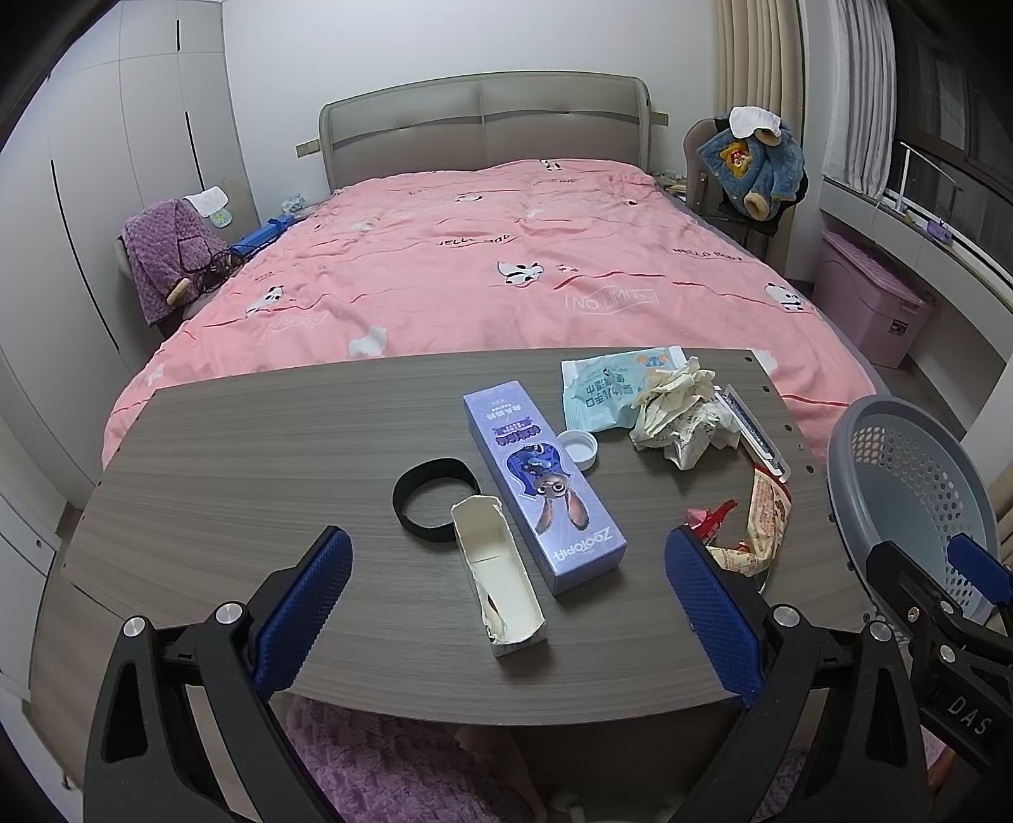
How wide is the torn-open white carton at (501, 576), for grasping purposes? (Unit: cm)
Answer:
Roughly 2.7cm
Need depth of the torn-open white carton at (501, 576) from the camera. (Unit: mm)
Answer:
Roughly 183mm
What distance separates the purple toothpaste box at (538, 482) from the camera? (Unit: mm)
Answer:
Roughly 225mm
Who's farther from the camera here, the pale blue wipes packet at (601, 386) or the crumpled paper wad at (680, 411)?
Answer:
The pale blue wipes packet
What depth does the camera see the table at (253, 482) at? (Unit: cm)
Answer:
Roughly 27.6cm
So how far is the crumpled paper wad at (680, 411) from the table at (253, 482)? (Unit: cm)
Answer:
Roughly 33.4cm
